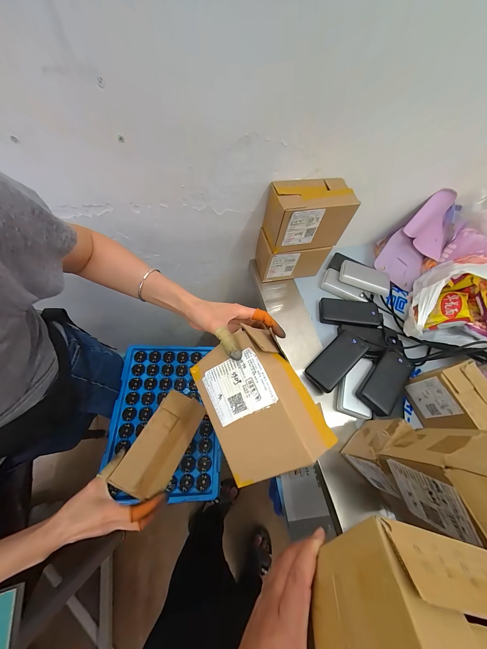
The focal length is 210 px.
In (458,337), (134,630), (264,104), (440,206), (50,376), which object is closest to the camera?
(264,104)

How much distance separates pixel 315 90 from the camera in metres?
0.26

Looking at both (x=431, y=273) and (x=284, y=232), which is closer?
(x=284, y=232)

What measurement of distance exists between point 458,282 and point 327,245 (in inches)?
14.67

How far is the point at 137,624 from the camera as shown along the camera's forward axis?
822 mm

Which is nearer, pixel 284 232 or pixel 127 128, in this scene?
pixel 127 128

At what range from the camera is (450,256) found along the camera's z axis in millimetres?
669

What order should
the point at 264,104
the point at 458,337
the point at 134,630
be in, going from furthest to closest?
the point at 134,630, the point at 458,337, the point at 264,104

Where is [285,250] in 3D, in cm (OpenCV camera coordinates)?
(10.5, -18.4, 52.9)

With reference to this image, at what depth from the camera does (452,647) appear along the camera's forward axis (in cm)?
12.8

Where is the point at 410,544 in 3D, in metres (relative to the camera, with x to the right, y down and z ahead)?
(0.131, 0.172, 0.167)

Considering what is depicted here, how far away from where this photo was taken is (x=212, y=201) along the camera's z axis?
471 millimetres

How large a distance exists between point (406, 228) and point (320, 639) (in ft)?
2.75

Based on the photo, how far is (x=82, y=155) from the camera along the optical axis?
348mm

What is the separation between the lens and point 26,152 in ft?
1.08

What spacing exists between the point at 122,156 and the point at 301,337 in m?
0.52

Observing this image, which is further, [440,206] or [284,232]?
[440,206]

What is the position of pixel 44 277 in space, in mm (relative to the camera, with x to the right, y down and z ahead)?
(-212, -50, 227)

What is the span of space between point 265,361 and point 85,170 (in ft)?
1.45

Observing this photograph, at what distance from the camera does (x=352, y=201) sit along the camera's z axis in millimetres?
457

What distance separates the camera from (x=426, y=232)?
25.92 inches

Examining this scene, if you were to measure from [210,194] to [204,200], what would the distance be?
0.056 feet

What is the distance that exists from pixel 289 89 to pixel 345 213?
0.899 feet
